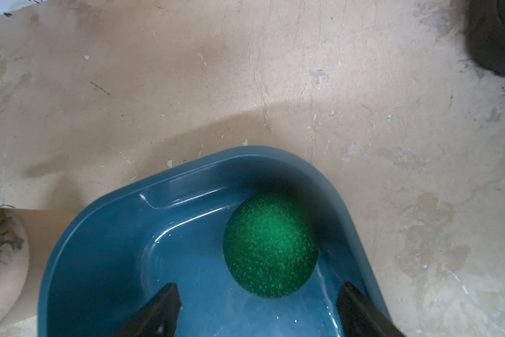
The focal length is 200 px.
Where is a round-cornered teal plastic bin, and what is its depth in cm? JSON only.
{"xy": [143, 240], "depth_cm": 15.8}
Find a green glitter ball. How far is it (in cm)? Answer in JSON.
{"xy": [271, 245], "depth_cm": 10.9}
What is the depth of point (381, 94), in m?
0.171
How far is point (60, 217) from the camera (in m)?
0.166
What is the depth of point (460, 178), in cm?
15.0
